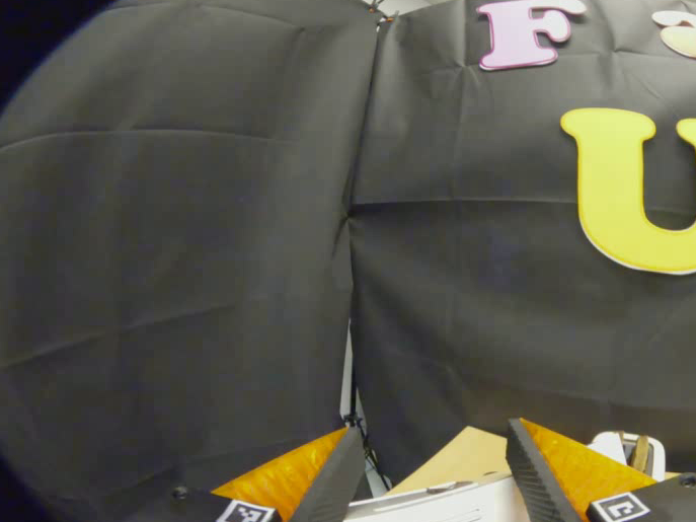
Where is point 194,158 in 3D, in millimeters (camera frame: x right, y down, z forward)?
(-323, -233, 576)

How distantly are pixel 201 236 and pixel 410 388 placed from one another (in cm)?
64.1

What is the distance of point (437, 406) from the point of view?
0.704 metres

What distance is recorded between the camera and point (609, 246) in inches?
16.12

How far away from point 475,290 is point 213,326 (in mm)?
559

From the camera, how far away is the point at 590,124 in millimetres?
419

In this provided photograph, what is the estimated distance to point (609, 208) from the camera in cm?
40.8

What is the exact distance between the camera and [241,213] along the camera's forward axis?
2.207 ft

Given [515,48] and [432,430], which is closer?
[515,48]

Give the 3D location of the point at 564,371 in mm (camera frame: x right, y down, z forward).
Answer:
(396, 235, 470)

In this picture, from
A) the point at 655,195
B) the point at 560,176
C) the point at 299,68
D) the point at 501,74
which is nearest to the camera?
the point at 655,195

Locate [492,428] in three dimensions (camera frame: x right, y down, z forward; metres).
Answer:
(0.312, 0.438, 0.593)

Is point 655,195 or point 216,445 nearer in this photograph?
point 655,195

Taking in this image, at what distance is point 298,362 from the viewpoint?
2.589 ft

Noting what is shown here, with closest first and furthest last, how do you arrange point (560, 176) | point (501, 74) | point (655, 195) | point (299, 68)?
point (655, 195)
point (560, 176)
point (501, 74)
point (299, 68)

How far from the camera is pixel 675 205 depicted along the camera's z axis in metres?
0.320

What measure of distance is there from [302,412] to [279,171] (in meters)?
0.694

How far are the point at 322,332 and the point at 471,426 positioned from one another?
467mm

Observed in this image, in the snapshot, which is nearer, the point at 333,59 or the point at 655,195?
the point at 655,195

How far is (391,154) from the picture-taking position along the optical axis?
78.3cm

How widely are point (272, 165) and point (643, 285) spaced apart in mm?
797

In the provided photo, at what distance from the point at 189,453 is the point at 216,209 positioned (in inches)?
24.28

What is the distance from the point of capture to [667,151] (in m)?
0.321
